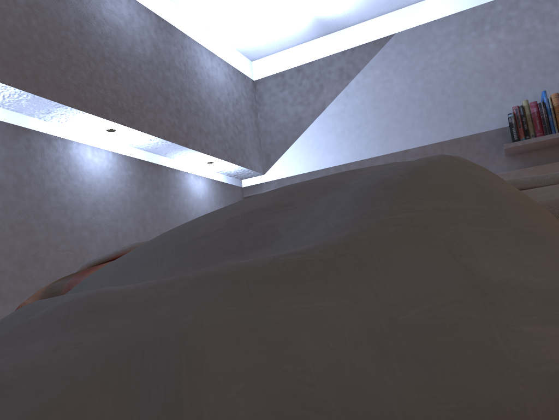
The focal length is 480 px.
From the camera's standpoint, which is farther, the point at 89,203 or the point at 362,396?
the point at 89,203

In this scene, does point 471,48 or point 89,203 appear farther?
point 471,48

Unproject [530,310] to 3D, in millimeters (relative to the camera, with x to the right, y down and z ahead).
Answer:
(130, 52, 251)

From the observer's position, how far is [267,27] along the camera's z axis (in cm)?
368

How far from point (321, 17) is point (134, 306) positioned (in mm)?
3705

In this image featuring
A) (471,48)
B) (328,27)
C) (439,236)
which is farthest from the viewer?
(328,27)

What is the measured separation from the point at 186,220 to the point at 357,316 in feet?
10.4

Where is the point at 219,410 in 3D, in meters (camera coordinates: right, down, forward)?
(-0.03, 0.09, 0.21)

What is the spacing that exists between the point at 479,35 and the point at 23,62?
2857mm

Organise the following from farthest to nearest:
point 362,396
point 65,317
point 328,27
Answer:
point 328,27 → point 65,317 → point 362,396

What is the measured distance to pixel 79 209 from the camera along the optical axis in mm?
2519

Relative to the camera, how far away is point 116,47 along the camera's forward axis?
8.71 ft

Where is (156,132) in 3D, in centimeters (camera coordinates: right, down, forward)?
(-72, -45, 284)

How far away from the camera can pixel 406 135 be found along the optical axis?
11.5 feet

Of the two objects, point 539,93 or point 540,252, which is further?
point 539,93

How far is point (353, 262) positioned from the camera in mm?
268

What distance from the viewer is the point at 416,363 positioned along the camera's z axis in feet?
0.74

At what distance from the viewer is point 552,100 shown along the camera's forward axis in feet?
9.63

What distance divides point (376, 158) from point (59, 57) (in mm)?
2224

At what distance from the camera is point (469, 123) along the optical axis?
131 inches

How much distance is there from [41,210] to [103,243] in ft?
1.32

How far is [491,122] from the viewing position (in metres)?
3.27

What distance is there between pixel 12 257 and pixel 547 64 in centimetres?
330
